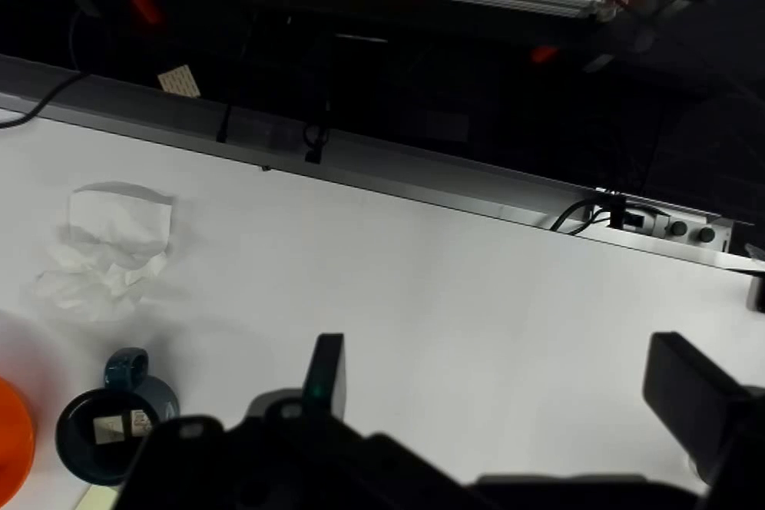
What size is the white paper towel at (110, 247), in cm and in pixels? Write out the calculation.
Real span ≈ 15.6 cm
Edge pixels: (82, 318), (131, 196)
Apparent span = √((131 − 82)² + (318 − 196)²) = 131 px
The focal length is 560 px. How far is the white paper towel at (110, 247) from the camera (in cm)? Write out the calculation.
Depth = focal length × real span ÷ apparent span = 560 × 15.6 ÷ 131 = 66.7 cm
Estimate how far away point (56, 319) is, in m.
0.658
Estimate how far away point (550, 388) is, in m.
0.729
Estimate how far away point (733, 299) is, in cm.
75.6
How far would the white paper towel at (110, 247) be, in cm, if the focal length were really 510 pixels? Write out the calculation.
Depth = focal length × real span ÷ apparent span = 510 × 15.6 ÷ 131 = 60.7 cm
